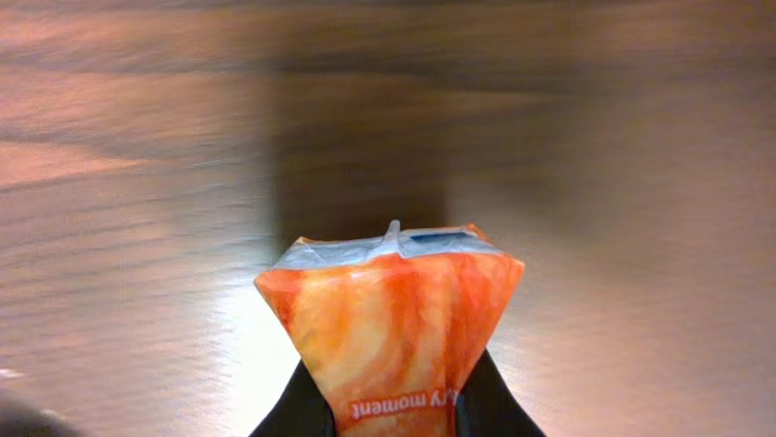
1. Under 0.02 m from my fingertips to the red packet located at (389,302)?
no
